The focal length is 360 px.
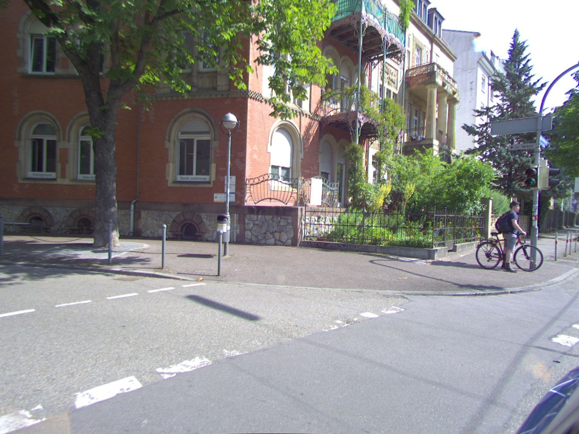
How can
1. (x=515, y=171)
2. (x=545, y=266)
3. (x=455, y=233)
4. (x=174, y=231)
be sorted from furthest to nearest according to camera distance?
(x=515, y=171)
(x=455, y=233)
(x=174, y=231)
(x=545, y=266)

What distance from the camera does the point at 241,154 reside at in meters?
12.8

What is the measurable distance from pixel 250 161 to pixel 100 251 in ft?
18.8

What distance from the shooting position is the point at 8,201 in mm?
13828

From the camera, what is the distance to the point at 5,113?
543 inches

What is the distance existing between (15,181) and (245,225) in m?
9.63

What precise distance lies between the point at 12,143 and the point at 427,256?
52.5ft

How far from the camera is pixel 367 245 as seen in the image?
1157cm

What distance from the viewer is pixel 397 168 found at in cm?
1652

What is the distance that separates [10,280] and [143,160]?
7.78m

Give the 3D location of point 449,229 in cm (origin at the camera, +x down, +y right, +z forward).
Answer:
(45, 573, 1320)

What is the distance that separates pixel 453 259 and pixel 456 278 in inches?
105

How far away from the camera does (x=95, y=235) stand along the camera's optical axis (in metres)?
10.3

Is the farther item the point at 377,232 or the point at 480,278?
the point at 377,232

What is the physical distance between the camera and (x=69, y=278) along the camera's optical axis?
22.1 ft

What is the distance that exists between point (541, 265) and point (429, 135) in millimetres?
13566

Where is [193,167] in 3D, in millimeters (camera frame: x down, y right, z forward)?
(-1815, -3624, 13402)

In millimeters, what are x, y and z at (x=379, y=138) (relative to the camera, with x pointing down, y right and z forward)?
(-3428, 4054, 16389)

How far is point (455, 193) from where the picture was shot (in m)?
14.7

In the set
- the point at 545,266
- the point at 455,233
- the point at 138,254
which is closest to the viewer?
the point at 138,254

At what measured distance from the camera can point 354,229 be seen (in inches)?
500

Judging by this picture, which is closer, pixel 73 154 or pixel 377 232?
pixel 377 232

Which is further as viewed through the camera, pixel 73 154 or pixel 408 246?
pixel 73 154
